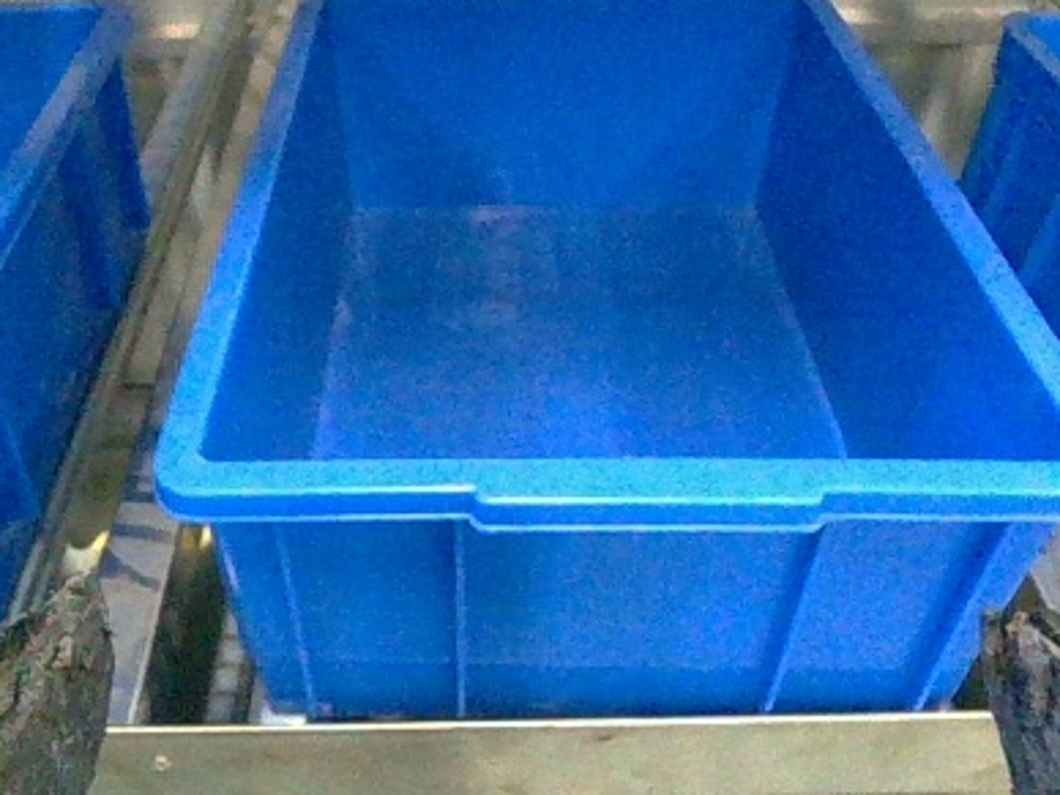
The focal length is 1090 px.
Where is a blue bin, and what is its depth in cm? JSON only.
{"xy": [618, 381], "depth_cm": 67.0}
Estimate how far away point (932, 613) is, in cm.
42.5
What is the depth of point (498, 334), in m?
0.71
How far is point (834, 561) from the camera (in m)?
0.40
